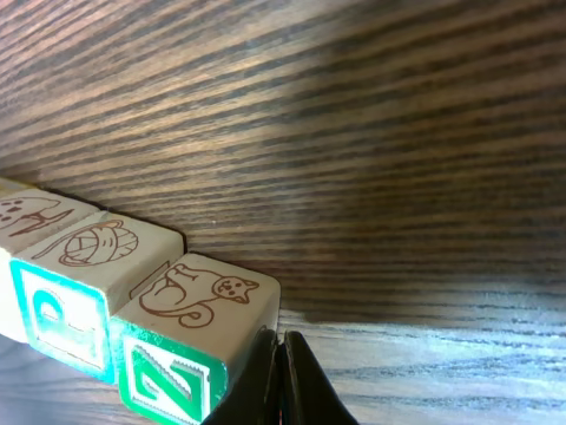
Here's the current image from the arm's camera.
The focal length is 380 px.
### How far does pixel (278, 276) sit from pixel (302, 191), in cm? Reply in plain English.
My estimate is 2.7 cm.

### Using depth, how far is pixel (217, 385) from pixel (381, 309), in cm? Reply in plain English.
Roughly 4.1 cm in a straight line.

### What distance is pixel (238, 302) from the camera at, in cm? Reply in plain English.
Around 9.2 cm.

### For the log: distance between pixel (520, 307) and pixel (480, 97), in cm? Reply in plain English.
The distance is about 4.3 cm.

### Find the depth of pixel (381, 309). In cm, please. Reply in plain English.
9.2 cm or so.

